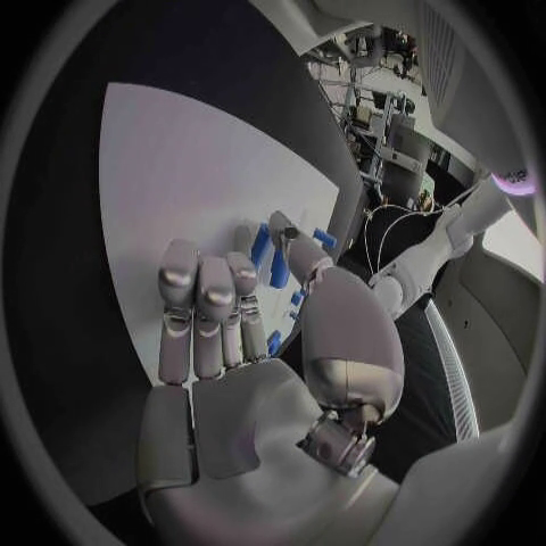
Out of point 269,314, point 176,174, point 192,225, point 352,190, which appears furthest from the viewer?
point 352,190

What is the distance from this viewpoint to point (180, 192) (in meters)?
0.085

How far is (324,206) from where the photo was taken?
281 mm

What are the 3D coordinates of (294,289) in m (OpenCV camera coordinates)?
(0.051, 0.030, 0.317)

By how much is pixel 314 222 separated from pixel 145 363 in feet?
0.959

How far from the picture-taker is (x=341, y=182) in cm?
32.5

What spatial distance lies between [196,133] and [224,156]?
26 millimetres

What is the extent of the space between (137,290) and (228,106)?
0.122m

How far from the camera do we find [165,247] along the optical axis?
3.59 inches

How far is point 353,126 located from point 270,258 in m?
1.383

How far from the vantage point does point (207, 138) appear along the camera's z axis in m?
0.082

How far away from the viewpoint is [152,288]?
9.2cm

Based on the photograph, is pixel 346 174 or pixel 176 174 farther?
pixel 346 174

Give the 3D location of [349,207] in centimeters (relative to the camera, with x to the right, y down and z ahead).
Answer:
(29.1, -18.7, 49.4)

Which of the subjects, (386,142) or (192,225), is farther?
(386,142)

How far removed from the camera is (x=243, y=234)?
0.481ft

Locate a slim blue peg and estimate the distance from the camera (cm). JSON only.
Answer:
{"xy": [278, 266], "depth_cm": 17.6}

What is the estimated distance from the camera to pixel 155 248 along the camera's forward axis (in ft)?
0.278
